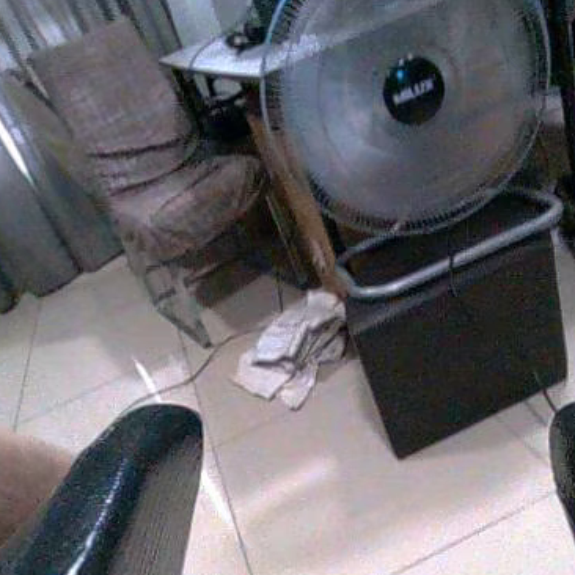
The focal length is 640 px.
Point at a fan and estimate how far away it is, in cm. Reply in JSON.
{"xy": [404, 101], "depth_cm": 92.8}
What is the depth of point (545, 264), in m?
1.037
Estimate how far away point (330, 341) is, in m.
1.465
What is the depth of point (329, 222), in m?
1.204
